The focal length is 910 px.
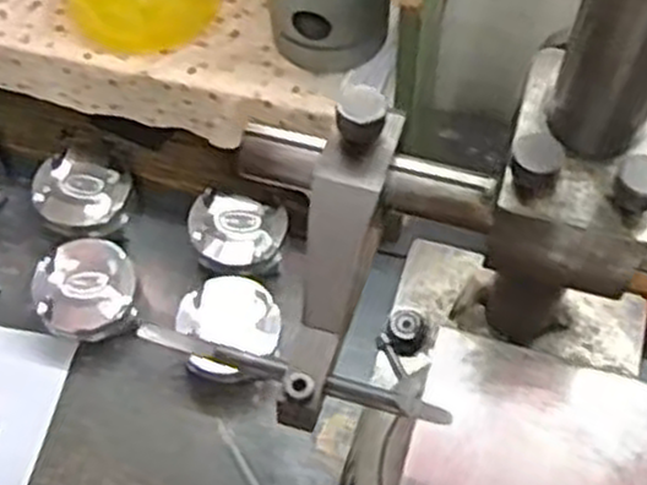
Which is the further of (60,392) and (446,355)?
(60,392)

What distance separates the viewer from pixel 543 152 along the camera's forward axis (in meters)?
0.343

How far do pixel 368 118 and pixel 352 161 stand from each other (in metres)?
0.021

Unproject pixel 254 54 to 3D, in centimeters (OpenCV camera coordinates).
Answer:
(-5.2, -14.3, 69.5)

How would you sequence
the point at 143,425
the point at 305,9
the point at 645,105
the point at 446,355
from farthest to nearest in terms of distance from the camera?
the point at 143,425 > the point at 305,9 > the point at 446,355 > the point at 645,105

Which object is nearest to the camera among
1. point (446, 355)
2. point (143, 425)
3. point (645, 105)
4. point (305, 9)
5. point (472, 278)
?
point (645, 105)

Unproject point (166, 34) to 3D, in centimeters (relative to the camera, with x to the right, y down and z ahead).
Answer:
(-11.8, -15.6, 69.1)

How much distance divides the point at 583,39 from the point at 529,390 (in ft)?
0.475

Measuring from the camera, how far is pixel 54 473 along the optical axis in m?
0.694

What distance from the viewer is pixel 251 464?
71.2 cm

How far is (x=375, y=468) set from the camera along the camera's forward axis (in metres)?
0.371

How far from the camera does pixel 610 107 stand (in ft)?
1.136

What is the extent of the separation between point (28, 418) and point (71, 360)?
0.055 metres

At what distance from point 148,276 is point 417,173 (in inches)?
17.58

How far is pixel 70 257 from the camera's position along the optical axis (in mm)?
713

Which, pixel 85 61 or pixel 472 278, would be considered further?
pixel 85 61

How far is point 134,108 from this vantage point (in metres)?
0.716

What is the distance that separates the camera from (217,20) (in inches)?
27.69

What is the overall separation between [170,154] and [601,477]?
0.567 metres

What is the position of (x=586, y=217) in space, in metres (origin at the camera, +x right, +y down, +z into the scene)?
(0.101, -0.010, 0.349)

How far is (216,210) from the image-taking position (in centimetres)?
75.2

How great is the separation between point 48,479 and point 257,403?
0.546 ft
